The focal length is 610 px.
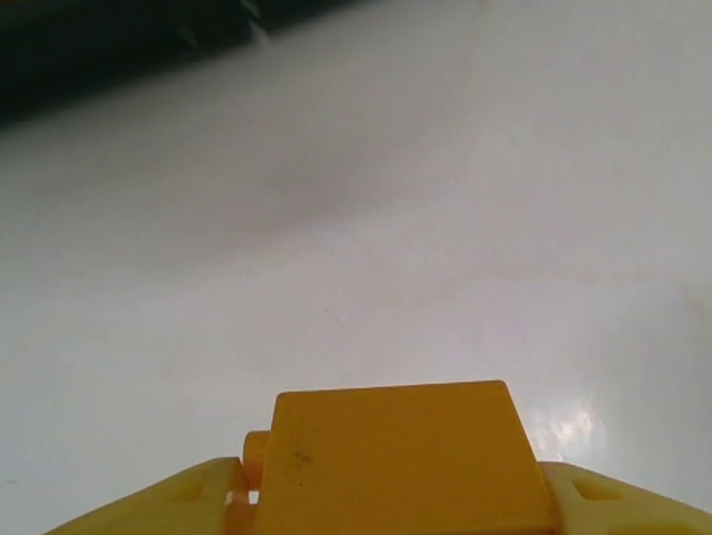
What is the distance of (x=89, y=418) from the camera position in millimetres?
188

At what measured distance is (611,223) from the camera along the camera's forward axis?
0.622ft

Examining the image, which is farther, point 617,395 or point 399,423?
point 617,395

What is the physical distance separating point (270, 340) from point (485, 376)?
6.9 cm

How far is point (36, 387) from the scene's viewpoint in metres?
0.186

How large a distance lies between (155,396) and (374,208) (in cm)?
8.8

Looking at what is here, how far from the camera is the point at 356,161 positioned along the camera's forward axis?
18.2 centimetres

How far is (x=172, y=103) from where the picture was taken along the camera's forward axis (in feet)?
0.581

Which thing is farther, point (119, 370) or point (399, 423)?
point (119, 370)

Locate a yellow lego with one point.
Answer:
(407, 467)

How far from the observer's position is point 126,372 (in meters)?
0.187

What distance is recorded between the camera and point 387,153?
18.3 centimetres

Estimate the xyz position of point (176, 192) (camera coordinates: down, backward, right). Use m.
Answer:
(-0.022, -0.181, -0.052)

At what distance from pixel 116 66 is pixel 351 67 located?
0.065 m

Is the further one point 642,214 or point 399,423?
point 642,214

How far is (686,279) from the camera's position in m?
0.193

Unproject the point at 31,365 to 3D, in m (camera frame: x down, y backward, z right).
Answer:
(0.029, -0.185, -0.096)

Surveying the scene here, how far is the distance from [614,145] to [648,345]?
0.216 ft
